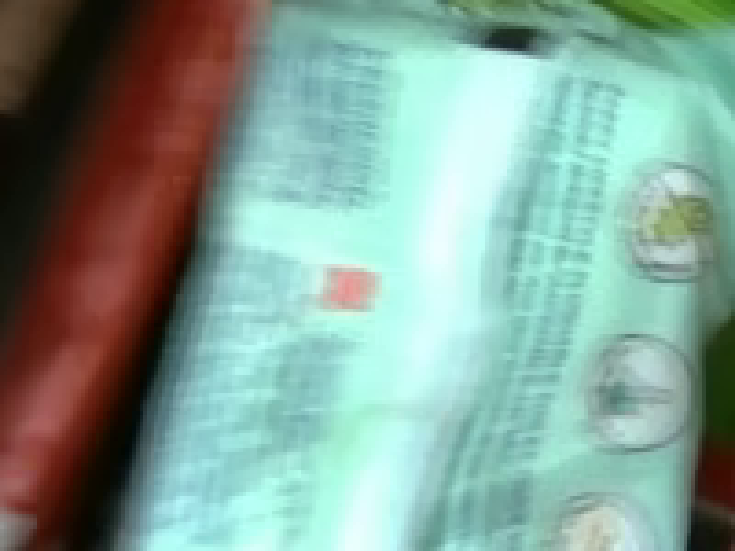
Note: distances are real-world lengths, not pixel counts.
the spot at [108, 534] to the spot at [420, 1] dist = 98 millimeters
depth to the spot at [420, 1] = 173 millimeters
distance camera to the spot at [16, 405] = 192 millimeters
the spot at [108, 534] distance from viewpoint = 202 millimeters
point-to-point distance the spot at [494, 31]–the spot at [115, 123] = 67 millimeters
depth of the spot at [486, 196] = 144 millimeters
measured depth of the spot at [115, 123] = 191 millimeters
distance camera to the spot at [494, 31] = 149 millimeters
